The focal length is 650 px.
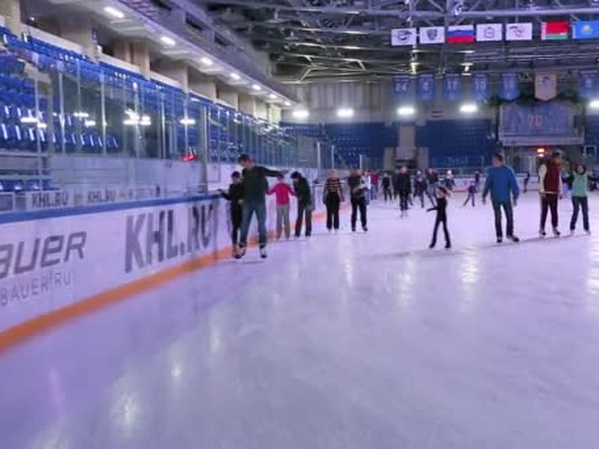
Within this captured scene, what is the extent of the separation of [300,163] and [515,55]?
73.5 ft

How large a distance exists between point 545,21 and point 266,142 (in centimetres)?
2062

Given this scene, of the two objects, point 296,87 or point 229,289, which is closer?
point 229,289

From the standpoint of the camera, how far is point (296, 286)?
715 cm

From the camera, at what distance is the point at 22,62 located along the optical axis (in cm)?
715

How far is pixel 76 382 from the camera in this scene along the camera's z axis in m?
3.85

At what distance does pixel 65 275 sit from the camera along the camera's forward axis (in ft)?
18.8

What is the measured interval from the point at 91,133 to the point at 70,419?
4.56 m

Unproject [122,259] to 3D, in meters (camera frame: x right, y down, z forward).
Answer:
(-1.88, 0.37, 6.88)

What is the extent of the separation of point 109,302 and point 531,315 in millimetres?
3982

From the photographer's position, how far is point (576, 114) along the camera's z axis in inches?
1645

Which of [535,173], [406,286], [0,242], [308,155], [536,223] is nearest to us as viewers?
[0,242]

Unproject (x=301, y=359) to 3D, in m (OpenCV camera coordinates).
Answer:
(0.01, 0.88, 4.24)

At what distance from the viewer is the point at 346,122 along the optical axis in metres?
43.7

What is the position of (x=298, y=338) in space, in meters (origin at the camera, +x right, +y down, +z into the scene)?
(0.00, 0.84, 4.79)

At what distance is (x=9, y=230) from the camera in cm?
499

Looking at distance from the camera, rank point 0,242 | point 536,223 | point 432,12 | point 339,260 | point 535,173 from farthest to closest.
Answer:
point 535,173, point 432,12, point 536,223, point 339,260, point 0,242

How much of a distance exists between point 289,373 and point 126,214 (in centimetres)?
377

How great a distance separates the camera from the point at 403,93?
118 feet

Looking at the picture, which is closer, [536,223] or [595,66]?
[536,223]

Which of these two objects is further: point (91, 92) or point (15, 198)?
point (91, 92)

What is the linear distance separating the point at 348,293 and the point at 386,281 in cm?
82

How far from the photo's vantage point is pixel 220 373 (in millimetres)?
3963
